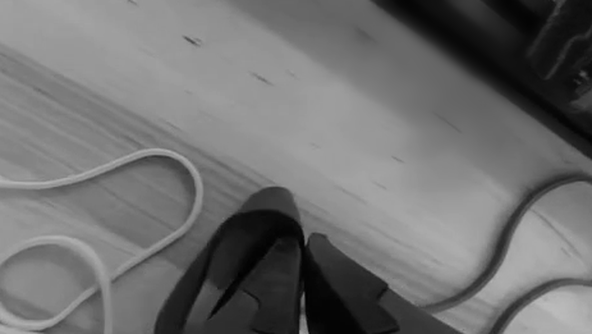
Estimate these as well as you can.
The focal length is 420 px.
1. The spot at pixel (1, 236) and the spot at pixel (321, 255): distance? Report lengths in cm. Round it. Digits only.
9
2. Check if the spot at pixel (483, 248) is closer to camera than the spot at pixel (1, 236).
no
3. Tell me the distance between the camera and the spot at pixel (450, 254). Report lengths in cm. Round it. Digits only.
14
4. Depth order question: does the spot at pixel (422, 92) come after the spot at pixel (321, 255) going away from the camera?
yes
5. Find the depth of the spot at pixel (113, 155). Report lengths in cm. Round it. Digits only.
11
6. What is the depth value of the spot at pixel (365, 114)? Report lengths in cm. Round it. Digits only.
13
